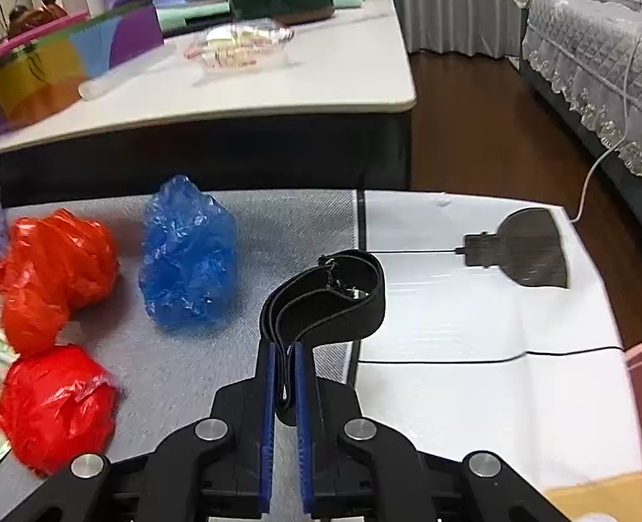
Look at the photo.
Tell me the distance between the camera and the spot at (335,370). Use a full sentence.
From where the picture was taken, the spot at (335,370) is about 19.4 centimetres away.
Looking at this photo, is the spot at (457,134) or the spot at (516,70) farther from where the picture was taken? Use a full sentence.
Measured from the camera, the farther of the spot at (457,134) and the spot at (516,70) is the spot at (516,70).
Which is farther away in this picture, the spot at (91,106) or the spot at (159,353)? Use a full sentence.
Given the spot at (91,106) and the spot at (159,353), the farther one from the lens is the spot at (91,106).
